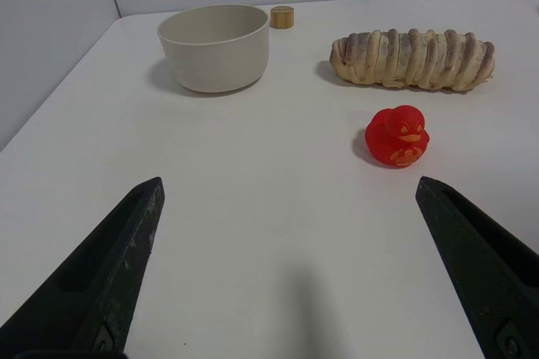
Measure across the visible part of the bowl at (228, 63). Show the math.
Physical size: about 10.0 cm
Edge pixels: (164, 51), (268, 45)
Size in pixels = sqrt((268 - 164)^2 + (51 - 45)^2) = 104 px
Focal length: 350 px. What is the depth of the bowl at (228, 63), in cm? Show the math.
Distance = focal length * physical size / size in pixels = 350 * 10.0 / 104 = 33.7 cm
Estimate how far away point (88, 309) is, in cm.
6.8
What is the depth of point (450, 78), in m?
0.309
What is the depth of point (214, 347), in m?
0.178
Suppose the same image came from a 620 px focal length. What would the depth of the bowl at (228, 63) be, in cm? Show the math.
Distance = focal length * physical size / size in pixels = 620 * 10.0 / 104 = 59.6 cm
